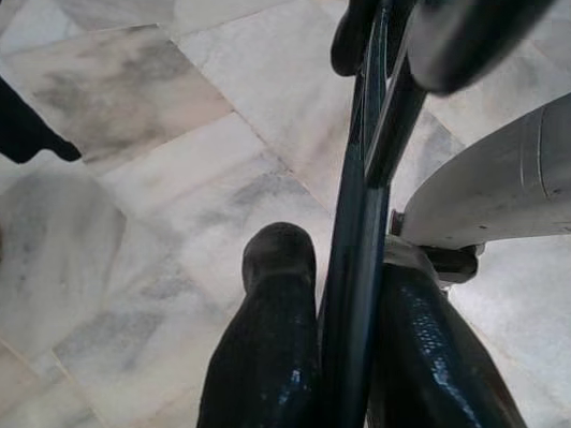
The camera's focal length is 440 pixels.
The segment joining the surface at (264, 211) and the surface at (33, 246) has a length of 457 mm.
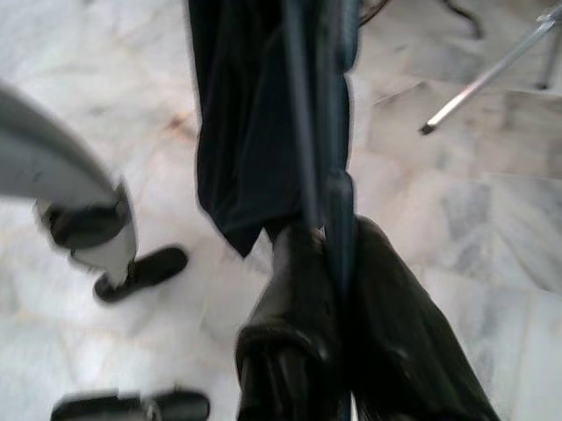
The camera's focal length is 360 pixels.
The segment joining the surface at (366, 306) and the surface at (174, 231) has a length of 791 mm.
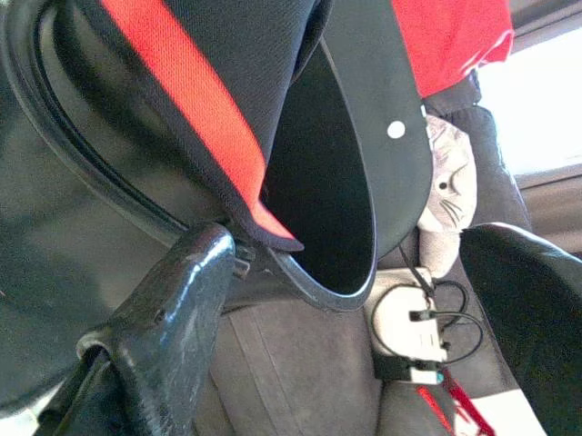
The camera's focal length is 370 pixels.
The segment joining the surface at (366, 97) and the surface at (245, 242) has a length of 382 mm.
